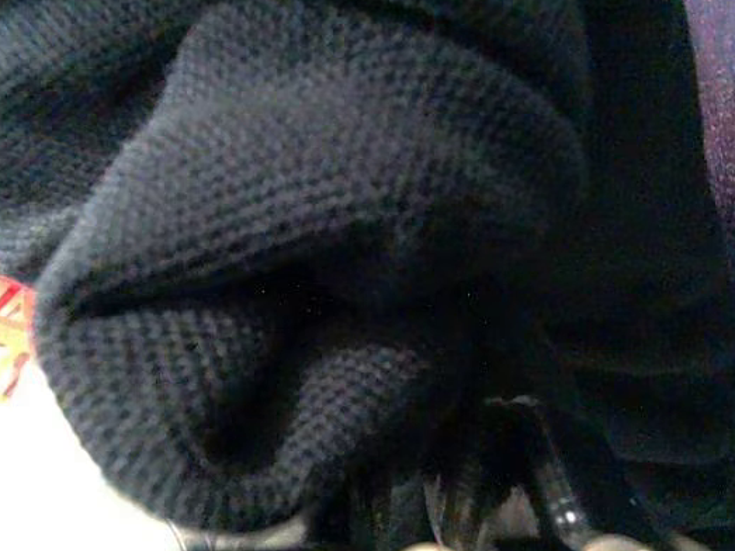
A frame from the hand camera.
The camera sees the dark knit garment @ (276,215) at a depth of 5 centimetres.
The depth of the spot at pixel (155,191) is 5 centimetres.
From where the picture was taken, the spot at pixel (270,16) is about 5 centimetres away.
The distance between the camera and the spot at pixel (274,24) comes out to 5 centimetres.
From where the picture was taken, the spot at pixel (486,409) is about 6 centimetres away.
